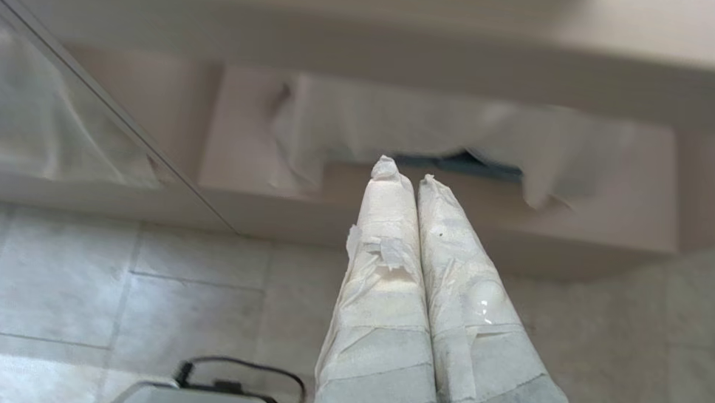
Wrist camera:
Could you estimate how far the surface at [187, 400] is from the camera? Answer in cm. 86.8 centimetres
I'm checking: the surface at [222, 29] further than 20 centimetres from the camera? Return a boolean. true
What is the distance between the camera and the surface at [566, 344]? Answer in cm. 113.5 centimetres
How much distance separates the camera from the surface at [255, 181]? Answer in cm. 81.8 centimetres
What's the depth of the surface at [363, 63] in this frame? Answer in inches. 15.5 inches
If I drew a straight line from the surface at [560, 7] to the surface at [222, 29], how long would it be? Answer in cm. 24.8 centimetres
